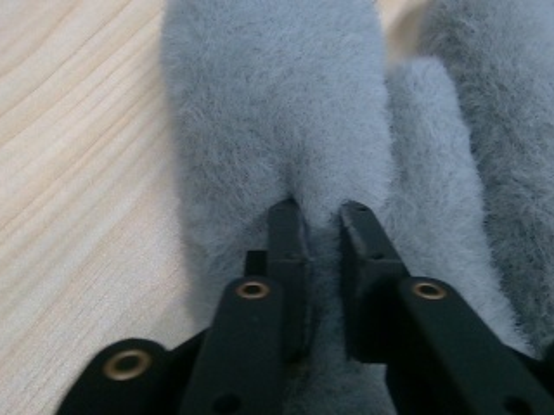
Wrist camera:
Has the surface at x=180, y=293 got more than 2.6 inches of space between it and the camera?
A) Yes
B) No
A
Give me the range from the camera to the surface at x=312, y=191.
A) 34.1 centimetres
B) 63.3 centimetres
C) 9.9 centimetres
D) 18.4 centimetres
C
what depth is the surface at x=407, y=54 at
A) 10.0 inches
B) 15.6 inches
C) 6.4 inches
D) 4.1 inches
C
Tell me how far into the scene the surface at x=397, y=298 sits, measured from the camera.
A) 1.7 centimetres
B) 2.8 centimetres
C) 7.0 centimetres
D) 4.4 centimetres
C
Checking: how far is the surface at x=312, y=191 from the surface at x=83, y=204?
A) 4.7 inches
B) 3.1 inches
B
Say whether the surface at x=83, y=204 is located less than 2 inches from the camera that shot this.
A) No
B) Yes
A
